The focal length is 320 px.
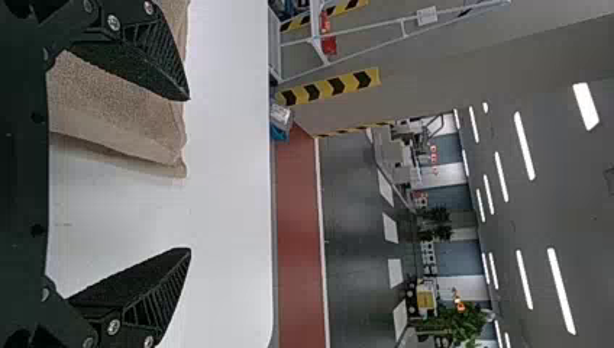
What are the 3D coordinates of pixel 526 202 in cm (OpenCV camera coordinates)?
(413.9, 57.1, 601.4)

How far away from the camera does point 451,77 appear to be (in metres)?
2.172

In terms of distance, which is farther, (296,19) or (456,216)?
(456,216)

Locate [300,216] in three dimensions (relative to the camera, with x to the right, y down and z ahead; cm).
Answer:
(-9.1, 35.6, 254.9)

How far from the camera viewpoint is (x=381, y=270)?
18.096 ft

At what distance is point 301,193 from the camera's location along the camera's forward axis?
8.747 feet

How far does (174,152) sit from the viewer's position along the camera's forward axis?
10.61 inches

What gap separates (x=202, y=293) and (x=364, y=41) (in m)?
2.256

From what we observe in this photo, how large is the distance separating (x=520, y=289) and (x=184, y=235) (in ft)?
29.803

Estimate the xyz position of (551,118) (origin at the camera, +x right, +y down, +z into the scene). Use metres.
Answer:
(3.282, -0.747, 4.273)

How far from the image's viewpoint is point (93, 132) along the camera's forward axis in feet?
0.713

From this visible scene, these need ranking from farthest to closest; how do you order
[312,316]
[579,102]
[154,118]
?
1. [579,102]
2. [312,316]
3. [154,118]

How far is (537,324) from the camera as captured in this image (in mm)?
6378

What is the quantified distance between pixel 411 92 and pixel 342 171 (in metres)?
1.841

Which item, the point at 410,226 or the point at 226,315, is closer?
the point at 226,315

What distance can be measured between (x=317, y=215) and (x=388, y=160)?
443.8 cm

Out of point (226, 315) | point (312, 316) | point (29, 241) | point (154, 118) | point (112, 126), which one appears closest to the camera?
point (29, 241)

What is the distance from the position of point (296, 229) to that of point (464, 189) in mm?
13051

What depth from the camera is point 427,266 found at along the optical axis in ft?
44.948

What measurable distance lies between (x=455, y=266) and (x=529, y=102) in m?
10.147

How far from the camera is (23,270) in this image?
0.363 feet

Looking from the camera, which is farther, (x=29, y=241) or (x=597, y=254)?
(x=597, y=254)

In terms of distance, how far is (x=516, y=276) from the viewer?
25.004ft
